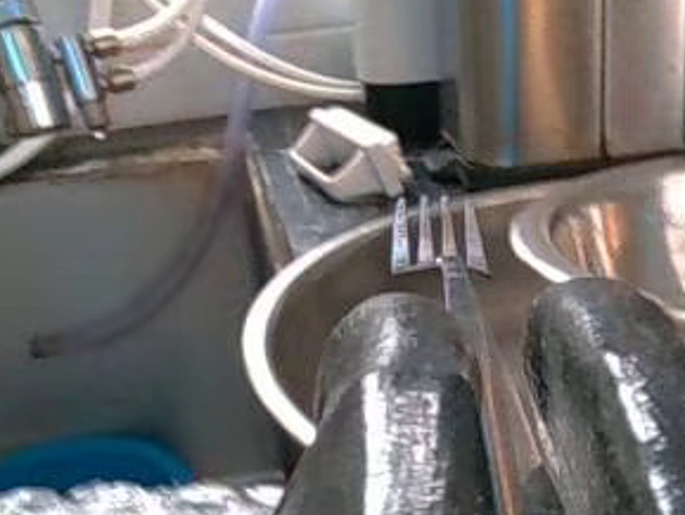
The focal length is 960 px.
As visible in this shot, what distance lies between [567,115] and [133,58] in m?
0.179

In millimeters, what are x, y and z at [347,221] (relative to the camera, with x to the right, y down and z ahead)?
(1, -13, 369)

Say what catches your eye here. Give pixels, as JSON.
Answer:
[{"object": "metal fork", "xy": [442, 238]}]

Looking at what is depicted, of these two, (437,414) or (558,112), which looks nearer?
(437,414)

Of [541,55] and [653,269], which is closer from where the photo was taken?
[653,269]

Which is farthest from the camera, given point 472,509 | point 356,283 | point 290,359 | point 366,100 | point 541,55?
point 366,100

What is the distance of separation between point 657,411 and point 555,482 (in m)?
0.016

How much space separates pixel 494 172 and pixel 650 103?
6.6 cm

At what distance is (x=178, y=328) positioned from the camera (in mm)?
569

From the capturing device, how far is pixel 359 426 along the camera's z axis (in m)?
0.070

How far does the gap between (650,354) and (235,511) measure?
9.6 centimetres

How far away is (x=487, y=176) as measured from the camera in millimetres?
382

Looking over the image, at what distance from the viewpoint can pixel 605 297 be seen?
0.287 feet

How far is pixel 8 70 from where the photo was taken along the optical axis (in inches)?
14.80

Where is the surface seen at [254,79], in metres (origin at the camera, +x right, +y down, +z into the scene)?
(-0.046, -0.091, 0.503)

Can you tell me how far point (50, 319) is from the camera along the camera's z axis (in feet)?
1.832

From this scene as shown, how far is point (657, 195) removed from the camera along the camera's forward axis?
237 millimetres

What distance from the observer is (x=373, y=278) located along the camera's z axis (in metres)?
0.251
